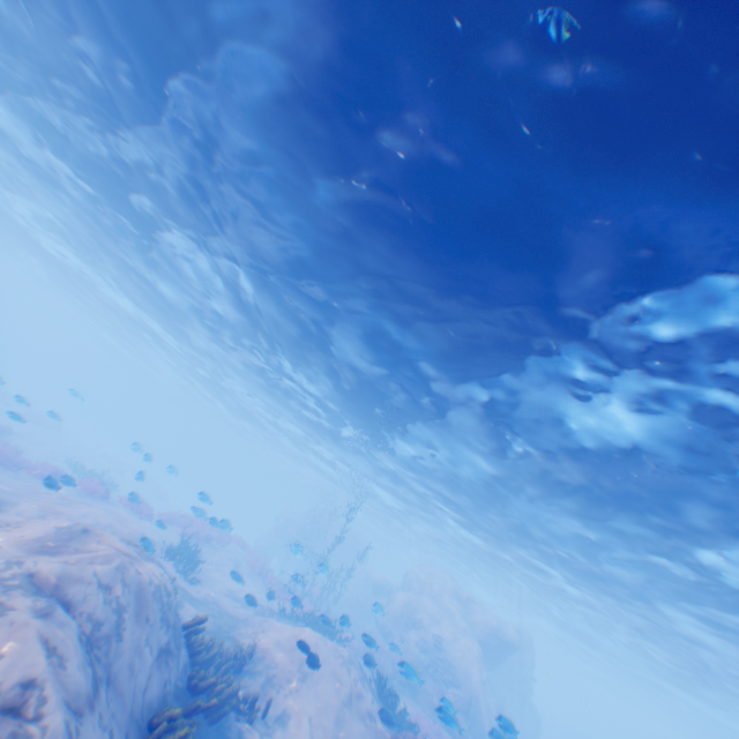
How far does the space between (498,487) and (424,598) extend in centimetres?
1551

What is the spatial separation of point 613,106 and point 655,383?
21.1 ft

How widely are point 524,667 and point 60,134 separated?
157ft

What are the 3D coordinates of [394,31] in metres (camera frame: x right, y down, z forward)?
(0.43, -5.80, 6.34)

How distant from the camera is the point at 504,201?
24.8 feet

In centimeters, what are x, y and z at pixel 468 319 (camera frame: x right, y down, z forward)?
(289, -147, 1083)

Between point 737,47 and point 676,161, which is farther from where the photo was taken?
point 676,161

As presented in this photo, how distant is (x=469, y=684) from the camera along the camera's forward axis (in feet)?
74.3

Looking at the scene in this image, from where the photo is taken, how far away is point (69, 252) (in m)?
30.5

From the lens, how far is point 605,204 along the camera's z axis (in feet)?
21.7

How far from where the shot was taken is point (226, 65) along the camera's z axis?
28.4 feet

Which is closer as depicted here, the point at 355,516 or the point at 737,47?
the point at 737,47

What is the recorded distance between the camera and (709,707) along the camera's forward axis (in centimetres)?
3128

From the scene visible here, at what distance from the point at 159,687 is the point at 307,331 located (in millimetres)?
13095

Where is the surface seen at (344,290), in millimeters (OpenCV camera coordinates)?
(-883, -2813, 13141)

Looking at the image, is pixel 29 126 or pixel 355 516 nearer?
pixel 29 126

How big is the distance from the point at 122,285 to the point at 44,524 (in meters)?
26.9

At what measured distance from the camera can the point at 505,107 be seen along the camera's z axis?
20.7 feet

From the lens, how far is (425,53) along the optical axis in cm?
634

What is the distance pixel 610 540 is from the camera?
1705cm

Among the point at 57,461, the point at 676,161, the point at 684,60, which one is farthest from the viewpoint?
the point at 57,461

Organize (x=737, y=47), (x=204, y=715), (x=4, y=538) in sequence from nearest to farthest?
(x=737, y=47)
(x=4, y=538)
(x=204, y=715)

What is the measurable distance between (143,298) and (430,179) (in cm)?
2839
